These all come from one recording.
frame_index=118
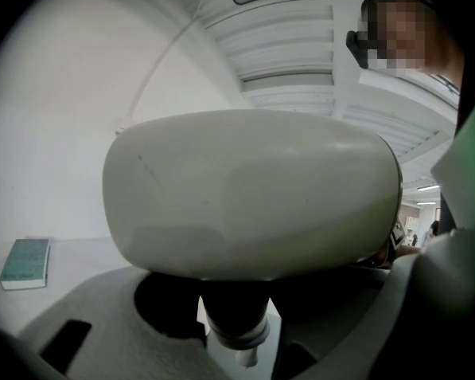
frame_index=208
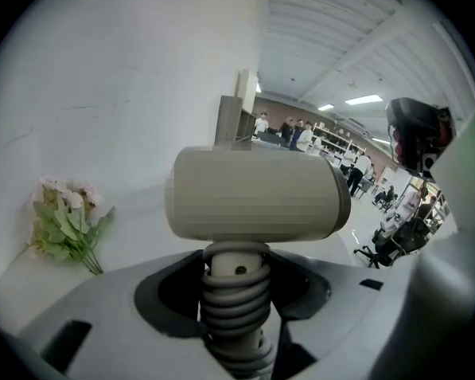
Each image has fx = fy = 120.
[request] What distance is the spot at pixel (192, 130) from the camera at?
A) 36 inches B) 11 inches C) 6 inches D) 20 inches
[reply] D)
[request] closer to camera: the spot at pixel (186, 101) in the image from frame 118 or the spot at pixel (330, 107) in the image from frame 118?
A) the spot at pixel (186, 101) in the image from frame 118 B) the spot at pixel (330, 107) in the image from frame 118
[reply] A)
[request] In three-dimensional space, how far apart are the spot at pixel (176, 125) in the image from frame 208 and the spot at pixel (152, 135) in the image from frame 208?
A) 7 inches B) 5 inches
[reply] B)
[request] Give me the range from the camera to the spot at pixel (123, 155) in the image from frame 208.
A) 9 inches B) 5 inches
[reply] A)
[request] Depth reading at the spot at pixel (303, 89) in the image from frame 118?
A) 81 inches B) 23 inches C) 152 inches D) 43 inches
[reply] D)
